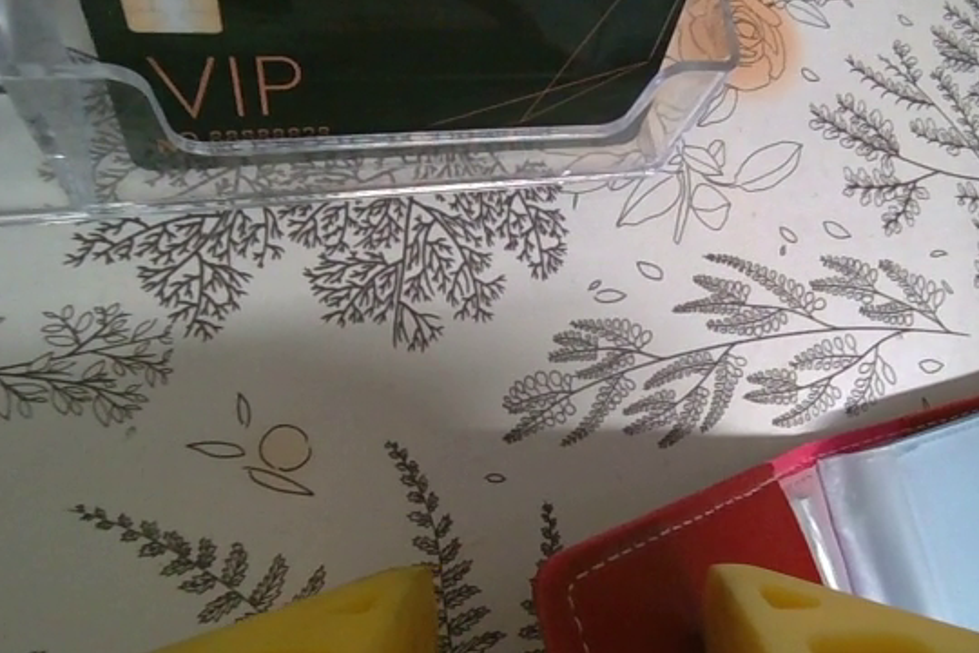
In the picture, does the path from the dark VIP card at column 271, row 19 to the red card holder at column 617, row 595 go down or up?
Down

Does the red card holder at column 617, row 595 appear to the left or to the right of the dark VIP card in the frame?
Right

